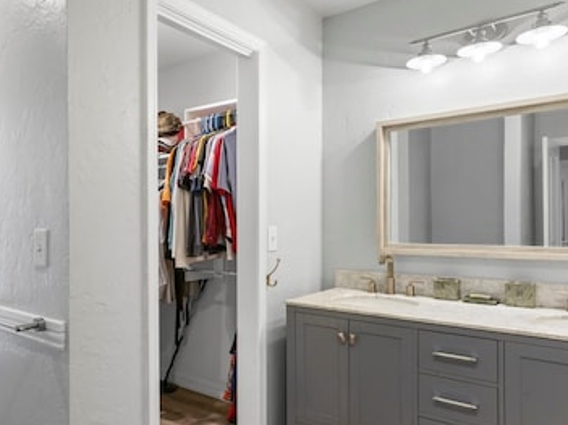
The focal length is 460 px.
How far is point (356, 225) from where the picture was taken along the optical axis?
262cm

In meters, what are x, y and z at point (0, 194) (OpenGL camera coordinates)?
(-1.05, 0.07, -1.63)

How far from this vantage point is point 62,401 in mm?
1368

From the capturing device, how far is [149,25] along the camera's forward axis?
164 cm

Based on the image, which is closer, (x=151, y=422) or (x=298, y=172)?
(x=151, y=422)

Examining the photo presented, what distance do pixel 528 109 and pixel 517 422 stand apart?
1326mm

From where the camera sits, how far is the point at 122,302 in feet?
5.01

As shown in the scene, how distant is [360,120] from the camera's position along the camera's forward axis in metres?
2.62

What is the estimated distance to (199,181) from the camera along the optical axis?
265 centimetres

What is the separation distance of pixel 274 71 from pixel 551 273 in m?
1.57

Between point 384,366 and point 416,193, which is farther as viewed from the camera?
point 416,193

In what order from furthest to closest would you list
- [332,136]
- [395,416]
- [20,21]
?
[332,136], [395,416], [20,21]

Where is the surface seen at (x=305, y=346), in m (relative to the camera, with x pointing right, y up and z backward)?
(0.09, -0.63, -2.17)

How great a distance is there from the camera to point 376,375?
197 cm

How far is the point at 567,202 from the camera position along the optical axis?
6.94ft

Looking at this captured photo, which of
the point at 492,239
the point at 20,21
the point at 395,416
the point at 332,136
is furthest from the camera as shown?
the point at 332,136

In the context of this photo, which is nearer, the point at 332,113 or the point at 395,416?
the point at 395,416

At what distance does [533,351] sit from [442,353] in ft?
0.98

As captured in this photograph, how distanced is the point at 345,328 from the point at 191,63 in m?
2.31

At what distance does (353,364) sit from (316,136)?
1.29 metres

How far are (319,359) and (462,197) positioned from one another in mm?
1052

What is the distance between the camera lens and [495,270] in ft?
7.43

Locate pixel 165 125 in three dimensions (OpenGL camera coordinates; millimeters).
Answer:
(-846, 615, -3232)
